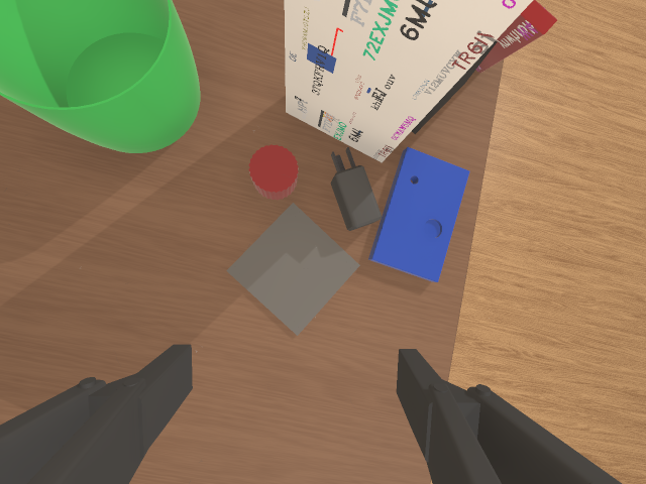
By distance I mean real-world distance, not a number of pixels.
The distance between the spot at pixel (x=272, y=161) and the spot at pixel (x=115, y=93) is 138 millimetres.
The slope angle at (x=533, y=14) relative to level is 35 deg.
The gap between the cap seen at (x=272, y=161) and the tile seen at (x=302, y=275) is 7 millimetres.
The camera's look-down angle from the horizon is 82 deg.
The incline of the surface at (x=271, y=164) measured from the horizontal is 0 deg.
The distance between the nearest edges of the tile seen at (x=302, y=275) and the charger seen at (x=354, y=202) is 14 millimetres.
